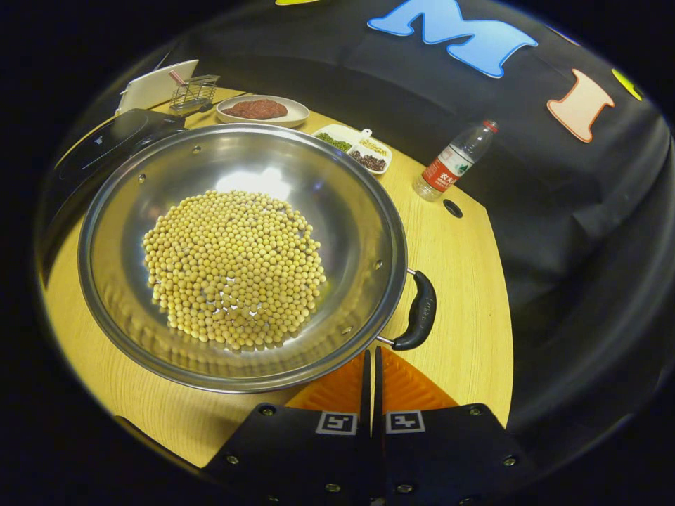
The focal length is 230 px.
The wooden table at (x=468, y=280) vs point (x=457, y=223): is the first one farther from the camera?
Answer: no
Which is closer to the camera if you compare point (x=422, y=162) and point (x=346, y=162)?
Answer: point (x=346, y=162)
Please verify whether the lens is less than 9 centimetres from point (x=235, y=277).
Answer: no
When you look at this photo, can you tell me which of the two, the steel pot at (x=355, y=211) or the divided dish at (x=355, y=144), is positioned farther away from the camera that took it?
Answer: divided dish
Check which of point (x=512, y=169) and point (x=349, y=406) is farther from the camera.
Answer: point (x=512, y=169)
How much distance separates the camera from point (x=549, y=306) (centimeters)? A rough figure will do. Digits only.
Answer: 42
